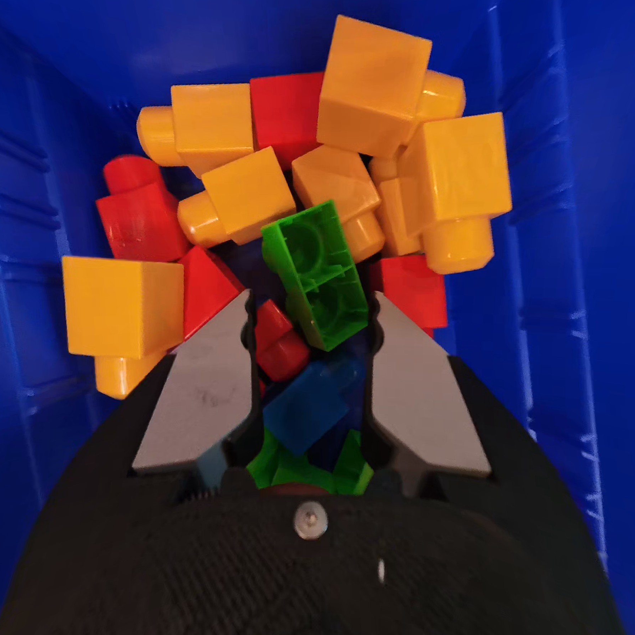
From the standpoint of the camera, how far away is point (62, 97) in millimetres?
127

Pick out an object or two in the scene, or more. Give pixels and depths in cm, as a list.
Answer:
- green two-stud block (315, 276): 13.2 cm
- blue block (308, 403): 14.6 cm
- blue bin (26, 198): 10.7 cm

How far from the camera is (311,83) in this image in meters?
0.139

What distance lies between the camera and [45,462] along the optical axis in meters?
0.102

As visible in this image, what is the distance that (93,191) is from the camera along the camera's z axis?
0.138 metres

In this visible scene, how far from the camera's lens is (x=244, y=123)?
0.452ft

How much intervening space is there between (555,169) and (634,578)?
0.147 metres

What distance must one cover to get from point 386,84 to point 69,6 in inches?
4.61

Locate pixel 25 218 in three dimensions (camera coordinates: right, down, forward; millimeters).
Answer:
(-109, -37, 105)

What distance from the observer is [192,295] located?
0.459 feet

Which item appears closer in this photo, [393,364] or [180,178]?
[393,364]

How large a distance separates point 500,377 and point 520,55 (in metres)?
0.138

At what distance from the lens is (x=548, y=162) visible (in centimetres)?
11.0

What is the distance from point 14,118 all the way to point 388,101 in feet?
0.463

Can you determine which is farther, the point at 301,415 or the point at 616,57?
the point at 301,415

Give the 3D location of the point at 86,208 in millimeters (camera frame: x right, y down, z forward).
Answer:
(-108, -50, 133)

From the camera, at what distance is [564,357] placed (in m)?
0.115

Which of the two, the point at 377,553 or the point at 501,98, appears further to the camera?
the point at 501,98
